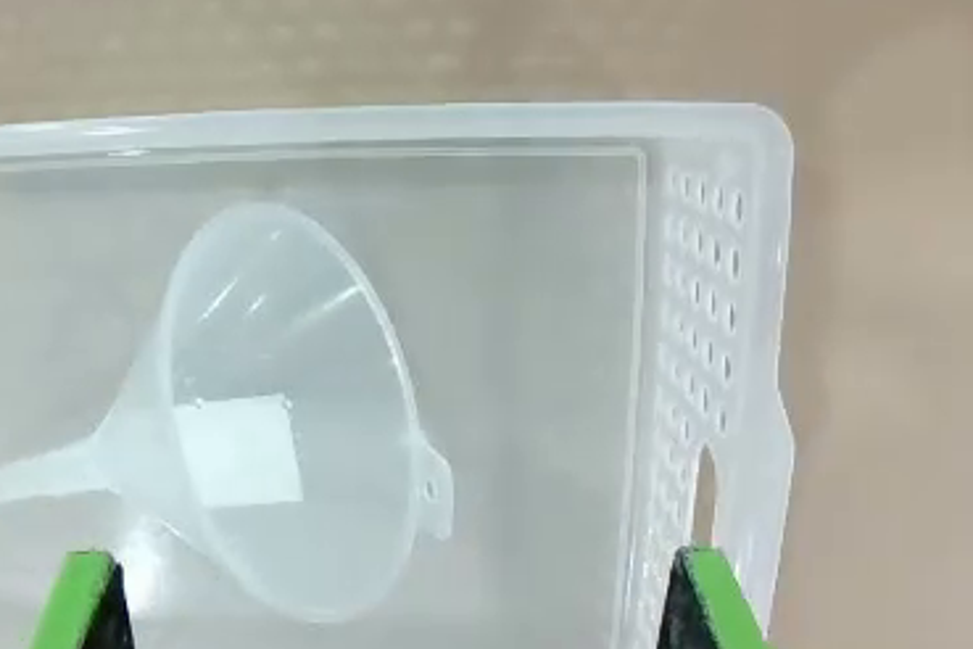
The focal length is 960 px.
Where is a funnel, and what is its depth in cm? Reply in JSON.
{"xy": [286, 439], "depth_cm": 28.2}
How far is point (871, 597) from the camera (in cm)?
28.0
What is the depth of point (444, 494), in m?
0.283
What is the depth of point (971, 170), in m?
0.242
